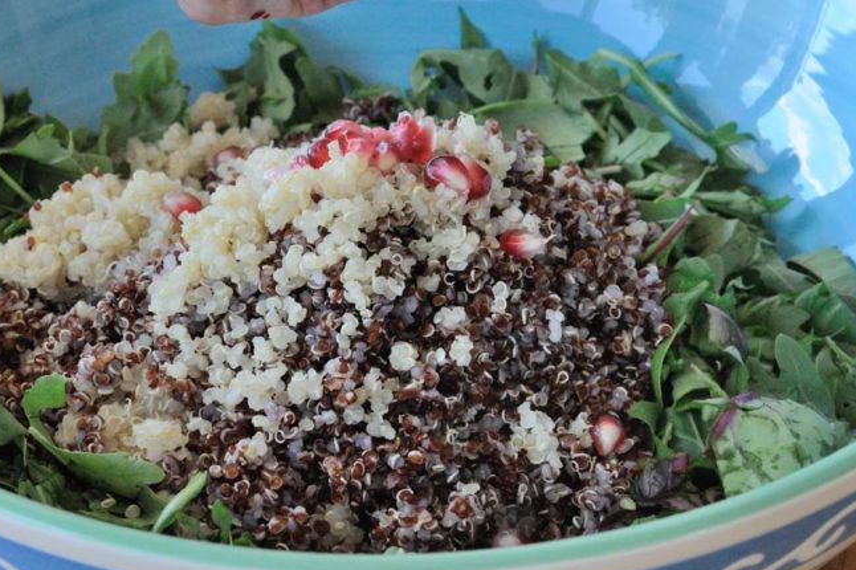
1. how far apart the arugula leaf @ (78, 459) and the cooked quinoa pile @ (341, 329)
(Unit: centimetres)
6.7 cm
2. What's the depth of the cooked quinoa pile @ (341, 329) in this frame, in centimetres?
47.2 cm
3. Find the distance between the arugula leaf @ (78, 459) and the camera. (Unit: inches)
18.0 in
